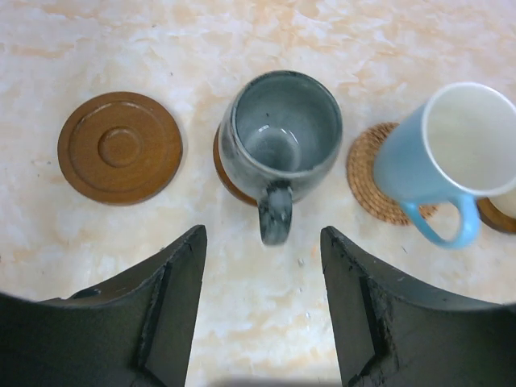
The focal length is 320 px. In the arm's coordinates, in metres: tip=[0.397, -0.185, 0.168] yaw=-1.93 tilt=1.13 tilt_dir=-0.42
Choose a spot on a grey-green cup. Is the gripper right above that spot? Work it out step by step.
Grey-green cup: pixel (280, 136)
Going straight down, the gripper lands at: (246, 255)
Error right in the picture ≈ 0.029 m
Error up in the picture ≈ 0.108 m
Picture right, in the arm's axes = (cos(yaw), sin(yaw)) = (cos(-1.93), sin(-1.93)) = (-0.352, -0.936)
Picture up, in the arm's axes = (-sin(yaw), cos(yaw)) = (0.936, -0.352)
Move = error right × picture right + error up × picture up = 0.029 × (-0.352, -0.936) + 0.108 × (0.936, -0.352) = (0.091, -0.065) m
New position = tip + move = (0.397, -0.185) + (0.091, -0.065) = (0.488, -0.250) m
Length of the move = √(0.091² + (-0.065)²) = 0.112 m
Lined up (within 0.02 m)? 0.112 ≥ 0.02, so no
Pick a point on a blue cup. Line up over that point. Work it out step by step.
Blue cup: pixel (450, 153)
Going straight down, the gripper lands at: (246, 255)
Error right in the picture ≈ 0.170 m
Error up in the picture ≈ 0.082 m
Picture right, in the arm's axes = (cos(yaw), sin(yaw)) = (cos(-1.93), sin(-1.93)) = (-0.352, -0.936)
Picture up, in the arm's axes = (-sin(yaw), cos(yaw)) = (0.936, -0.352)
Move = error right × picture right + error up × picture up = 0.170 × (-0.352, -0.936) + 0.082 × (0.936, -0.352) = (0.017, -0.188) m
New position = tip + move = (0.397, -0.185) + (0.017, -0.188) = (0.414, -0.373) m
Length of the move = √(0.017² + (-0.188)²) = 0.189 m
Lined up before the move (within 0.02 m)? 0.189 ≥ 0.02, so no
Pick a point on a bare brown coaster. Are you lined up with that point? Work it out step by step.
Bare brown coaster: pixel (492, 215)
Going straight down, the gripper lands at: (246, 255)
Error right in the picture ≈ 0.245 m
Error up in the picture ≈ 0.039 m
Picture right, in the arm's axes = (cos(yaw), sin(yaw)) = (cos(-1.93), sin(-1.93)) = (-0.352, -0.936)
Picture up, in the arm's axes = (-sin(yaw), cos(yaw)) = (0.936, -0.352)
Move = error right × picture right + error up × picture up = 0.245 × (-0.352, -0.936) + 0.039 × (0.936, -0.352) = (-0.050, -0.243) m
New position = tip + move = (0.397, -0.185) + (-0.050, -0.243) = (0.347, -0.428) m
Length of the move = √((-0.050)² + (-0.243)²) = 0.248 m
Lined up (within 0.02 m)? 0.248 ≥ 0.02, so no
